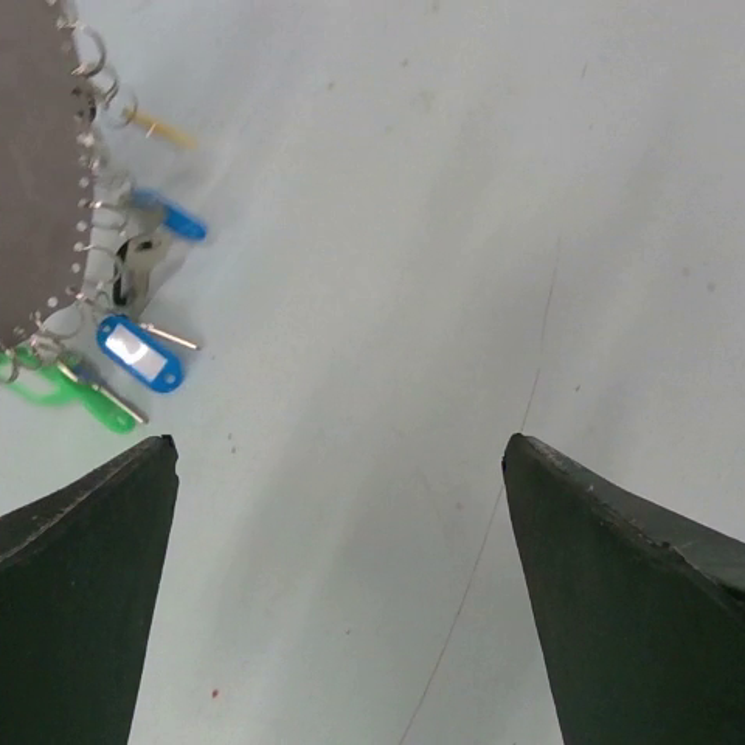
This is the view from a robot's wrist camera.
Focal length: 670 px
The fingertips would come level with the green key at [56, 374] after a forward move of 131 mm.
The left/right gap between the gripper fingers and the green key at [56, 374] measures 144 mm to the left.
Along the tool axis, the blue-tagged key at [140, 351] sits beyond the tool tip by 142 mm.
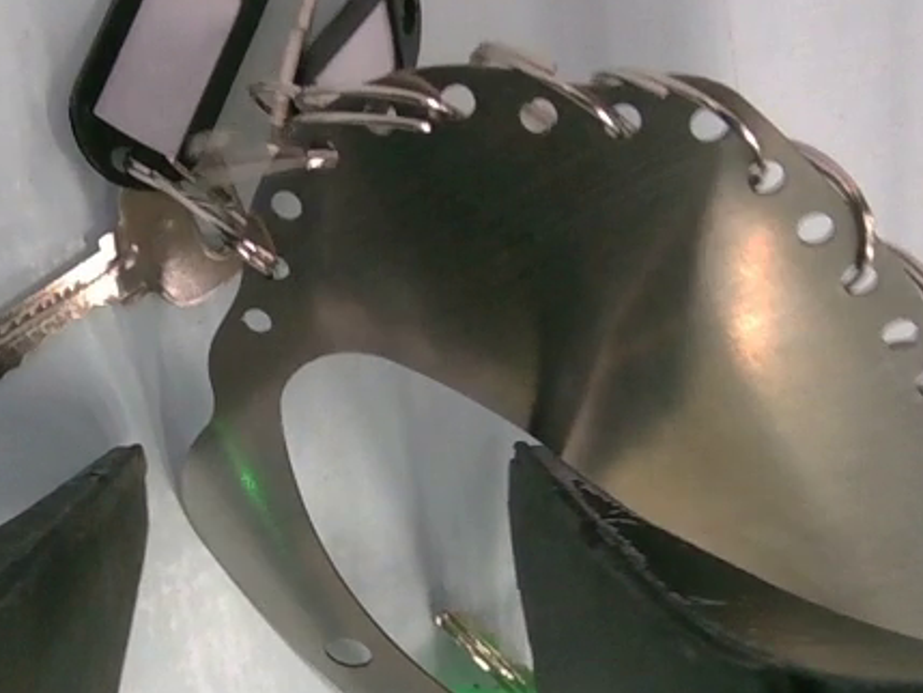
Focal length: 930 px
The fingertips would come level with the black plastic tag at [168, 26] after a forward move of 50 mm.
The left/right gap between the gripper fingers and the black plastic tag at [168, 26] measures 24 mm to the left.
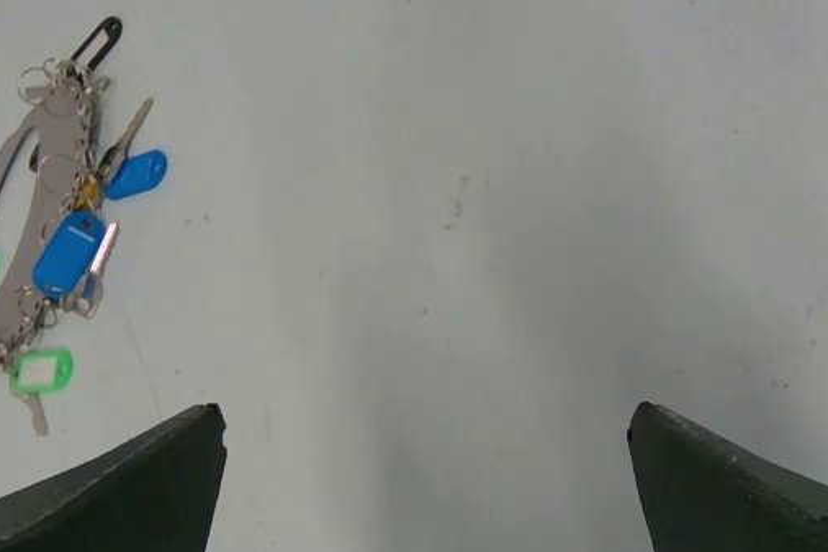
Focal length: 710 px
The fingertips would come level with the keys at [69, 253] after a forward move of 187 mm.
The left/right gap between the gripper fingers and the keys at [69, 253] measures 189 mm to the left.
